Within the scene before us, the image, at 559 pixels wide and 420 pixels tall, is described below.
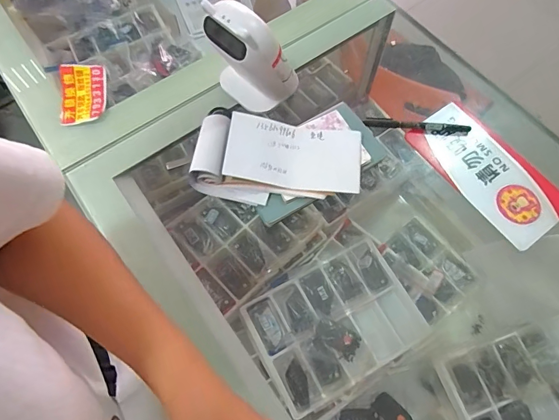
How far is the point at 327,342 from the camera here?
1.806 ft

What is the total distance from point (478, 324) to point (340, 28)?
1.872ft

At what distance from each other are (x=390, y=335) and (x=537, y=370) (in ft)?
0.856

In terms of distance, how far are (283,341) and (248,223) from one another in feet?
0.639

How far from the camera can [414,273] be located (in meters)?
0.628

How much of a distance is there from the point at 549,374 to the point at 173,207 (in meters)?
0.680

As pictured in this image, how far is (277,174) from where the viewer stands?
45.2 cm

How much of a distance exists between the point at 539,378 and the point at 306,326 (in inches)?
15.15

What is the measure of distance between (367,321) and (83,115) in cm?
50.3

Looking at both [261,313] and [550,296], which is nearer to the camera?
[261,313]

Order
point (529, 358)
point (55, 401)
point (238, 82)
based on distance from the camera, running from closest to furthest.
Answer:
point (55, 401)
point (238, 82)
point (529, 358)

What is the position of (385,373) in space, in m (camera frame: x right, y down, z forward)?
(0.182, 0.280, 0.651)

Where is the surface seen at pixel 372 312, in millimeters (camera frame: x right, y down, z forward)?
(143, 157, 580)

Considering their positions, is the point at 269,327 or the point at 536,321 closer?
the point at 269,327

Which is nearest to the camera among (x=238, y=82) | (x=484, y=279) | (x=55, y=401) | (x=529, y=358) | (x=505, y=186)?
(x=55, y=401)

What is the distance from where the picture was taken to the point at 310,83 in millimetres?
785

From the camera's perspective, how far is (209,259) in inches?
24.27

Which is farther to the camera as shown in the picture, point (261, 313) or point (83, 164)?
point (261, 313)

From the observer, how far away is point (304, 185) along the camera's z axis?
1.483ft

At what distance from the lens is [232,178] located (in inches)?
17.64

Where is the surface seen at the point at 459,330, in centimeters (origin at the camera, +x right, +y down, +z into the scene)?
(33.1, 22.1, 69.5)

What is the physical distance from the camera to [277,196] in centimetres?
45.5

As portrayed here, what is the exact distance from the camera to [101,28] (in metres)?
0.792
